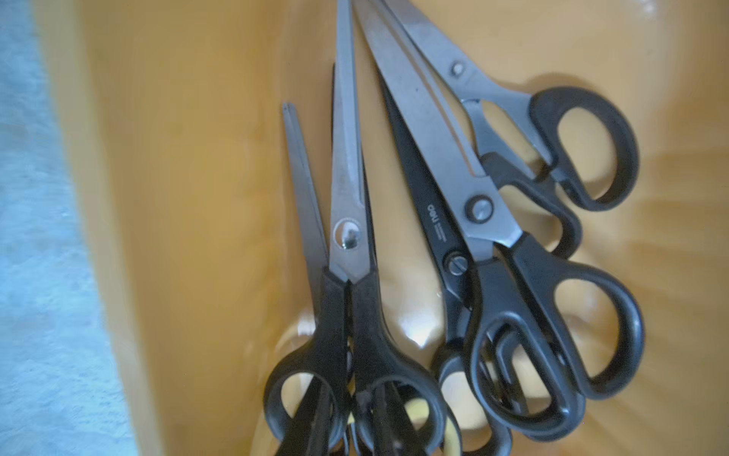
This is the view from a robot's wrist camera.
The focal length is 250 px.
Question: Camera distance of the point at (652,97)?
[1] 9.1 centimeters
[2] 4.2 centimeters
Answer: 1

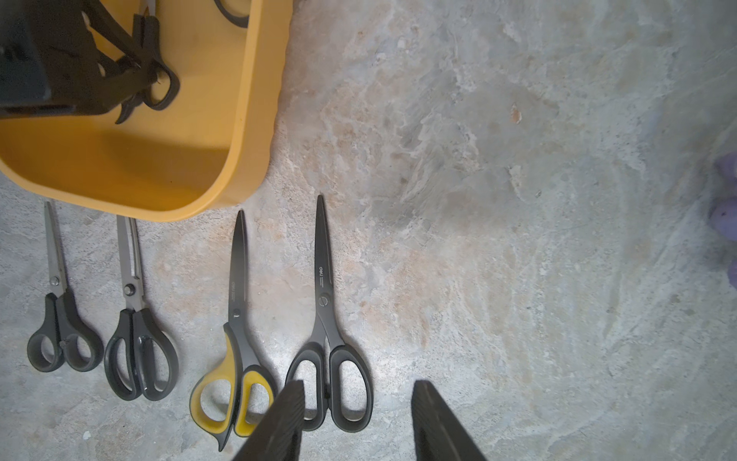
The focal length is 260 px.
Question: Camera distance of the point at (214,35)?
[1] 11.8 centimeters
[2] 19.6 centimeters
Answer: 2

